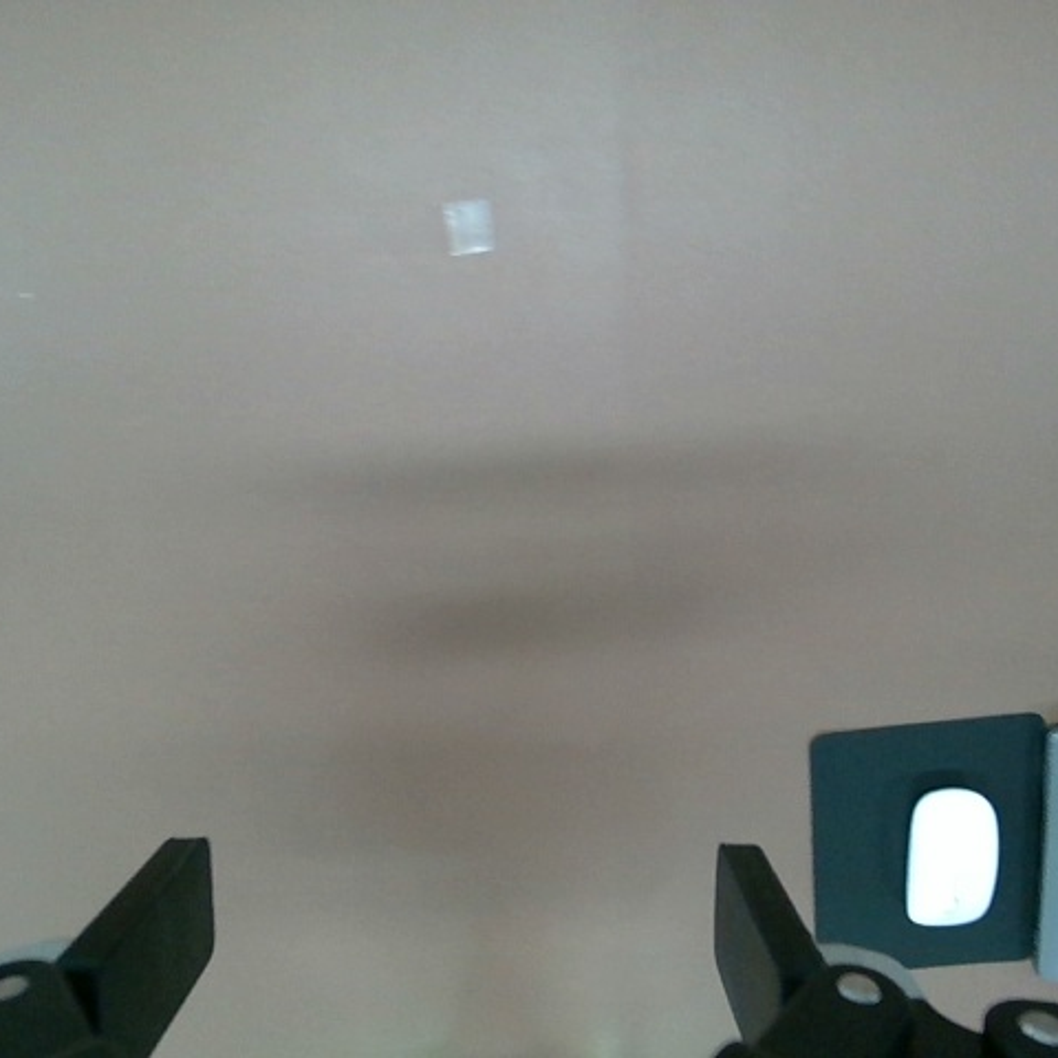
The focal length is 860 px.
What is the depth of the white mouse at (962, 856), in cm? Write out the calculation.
Real size ~ 6.0 cm
Edges: (909, 856), (997, 856)
Apparent size = 997 - 909 = 88 px
Depth = focal length * real size / apparent size = 860 * 6.0 / 88 = 58.6 cm
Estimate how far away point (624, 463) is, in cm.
54.7
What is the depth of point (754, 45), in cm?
47.7
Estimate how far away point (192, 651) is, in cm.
59.3
